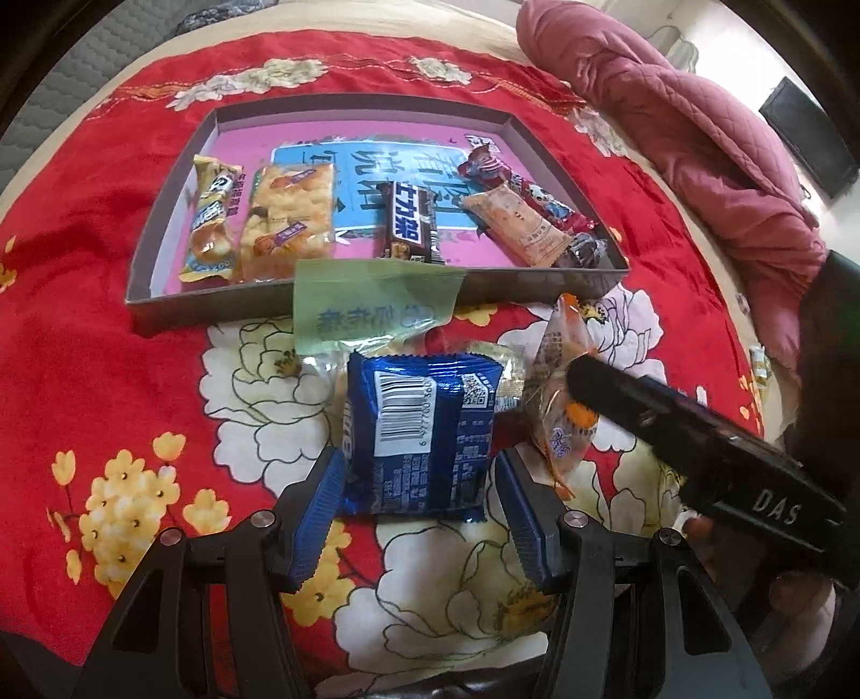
**Question:** With y pointing up, when moving the mouse from the blue foil biscuit packet at (x=416, y=416) to the pale pastry pack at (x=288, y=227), is the vertical offset positive or negative?
A. negative
B. positive
**Answer:** B

**Question:** To fix the centring error on the pale pastry pack, should the camera be rotated right or left?
A. right
B. left
**Answer:** B

